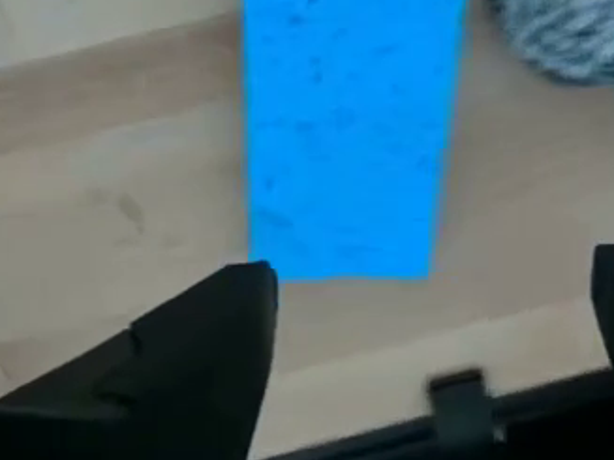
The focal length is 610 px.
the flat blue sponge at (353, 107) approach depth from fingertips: 3 inches
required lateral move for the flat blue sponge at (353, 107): Left
